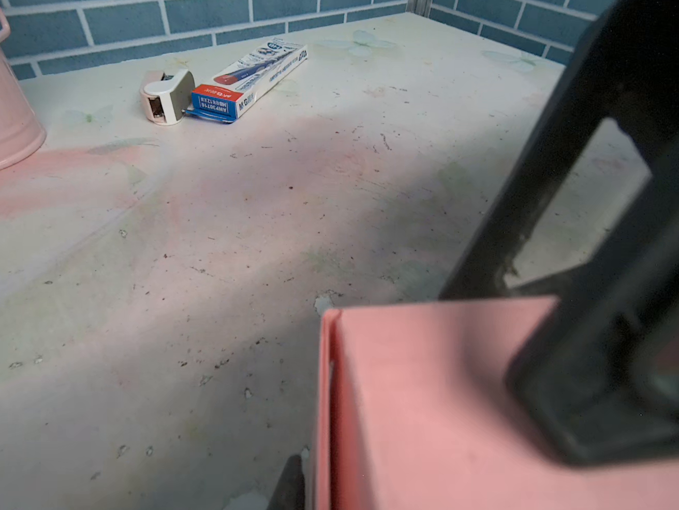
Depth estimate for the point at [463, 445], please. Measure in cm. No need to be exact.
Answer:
The depth is 6 cm.
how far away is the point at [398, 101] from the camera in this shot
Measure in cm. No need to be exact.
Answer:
Depth: 39 cm.
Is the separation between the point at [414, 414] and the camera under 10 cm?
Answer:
Yes.
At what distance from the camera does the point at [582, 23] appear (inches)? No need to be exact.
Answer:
22 in from the camera.
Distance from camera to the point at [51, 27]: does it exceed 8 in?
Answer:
Yes.
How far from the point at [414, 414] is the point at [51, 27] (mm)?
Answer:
That's roughly 530 mm.
